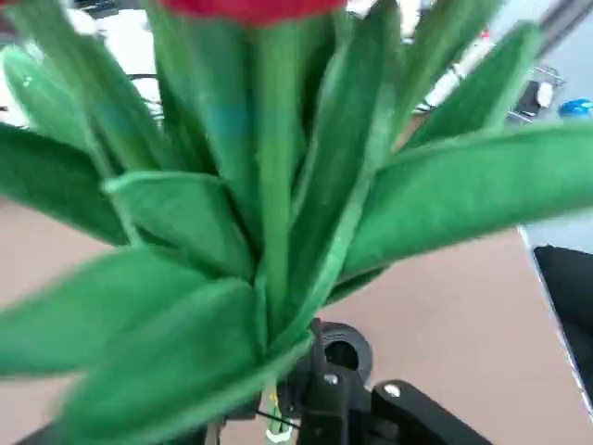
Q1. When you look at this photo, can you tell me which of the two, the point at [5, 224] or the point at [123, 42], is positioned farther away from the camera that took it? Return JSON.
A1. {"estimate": "point at [123, 42]"}

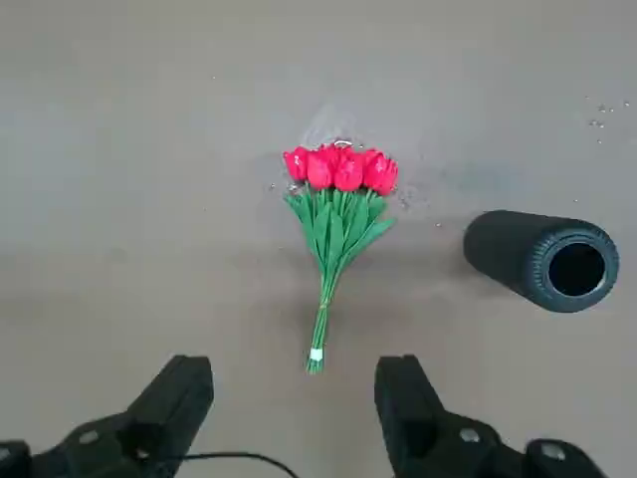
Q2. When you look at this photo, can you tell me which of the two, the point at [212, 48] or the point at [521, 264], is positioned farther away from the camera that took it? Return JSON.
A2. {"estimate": "point at [212, 48]"}

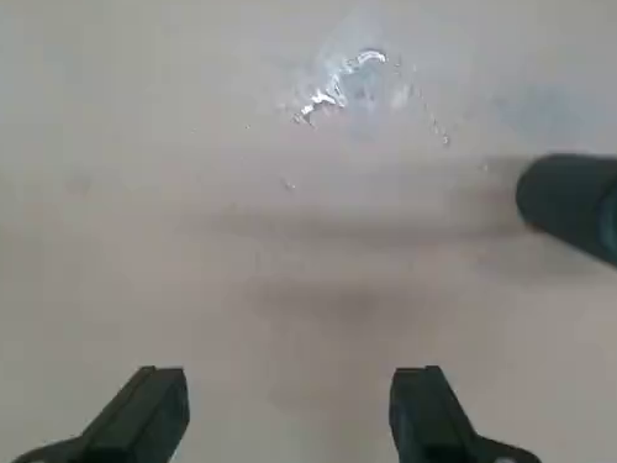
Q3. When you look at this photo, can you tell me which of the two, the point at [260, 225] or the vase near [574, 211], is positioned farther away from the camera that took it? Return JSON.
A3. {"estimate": "point at [260, 225]"}

